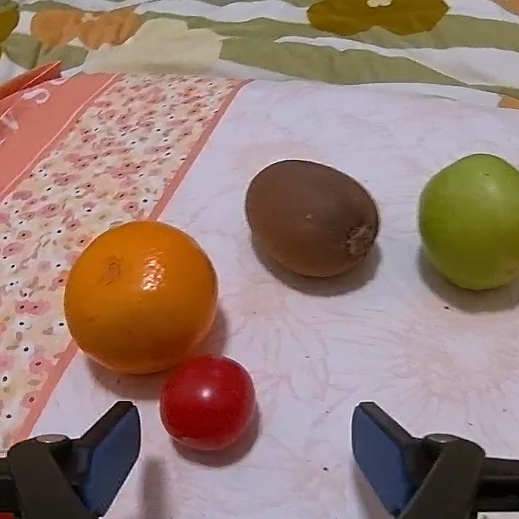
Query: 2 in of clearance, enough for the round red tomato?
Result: Yes
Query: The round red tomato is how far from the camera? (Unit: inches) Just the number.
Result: 6.5
